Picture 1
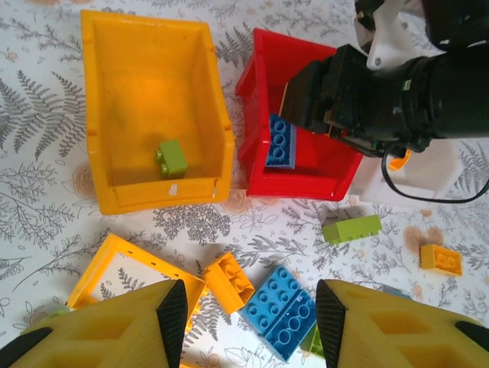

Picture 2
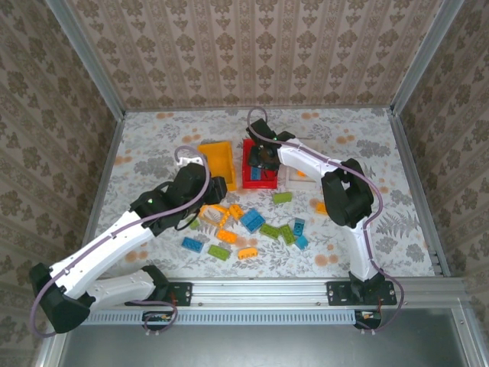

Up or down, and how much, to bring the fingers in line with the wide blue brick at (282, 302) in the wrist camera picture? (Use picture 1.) Down: 165mm
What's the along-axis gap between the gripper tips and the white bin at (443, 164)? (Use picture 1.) 288mm
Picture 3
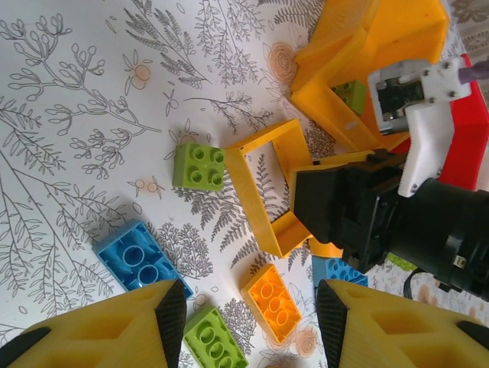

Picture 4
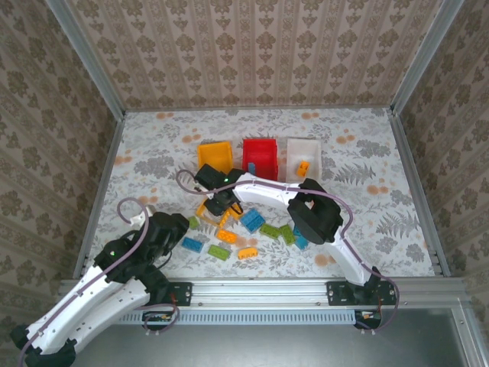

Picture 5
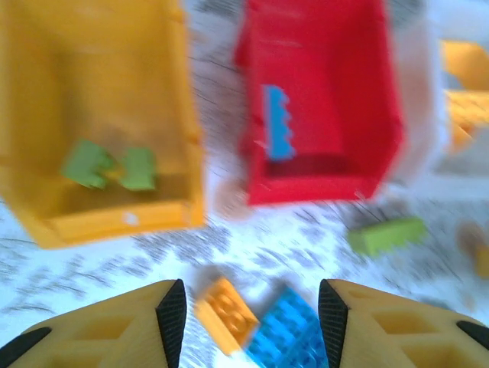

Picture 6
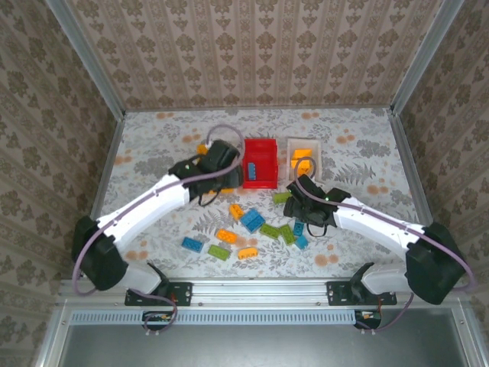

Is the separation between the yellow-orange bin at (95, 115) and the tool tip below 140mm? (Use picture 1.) No
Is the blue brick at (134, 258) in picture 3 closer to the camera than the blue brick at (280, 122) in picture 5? Yes
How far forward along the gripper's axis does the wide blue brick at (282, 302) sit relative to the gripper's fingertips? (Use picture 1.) 147mm
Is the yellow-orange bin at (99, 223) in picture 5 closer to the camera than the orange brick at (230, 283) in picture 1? Yes
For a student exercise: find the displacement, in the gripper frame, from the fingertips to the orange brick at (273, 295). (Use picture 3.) Right: 20mm, down: 124mm and forward: 118mm
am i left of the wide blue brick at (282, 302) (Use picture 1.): Yes
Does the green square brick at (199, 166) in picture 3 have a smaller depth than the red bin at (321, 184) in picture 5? Yes
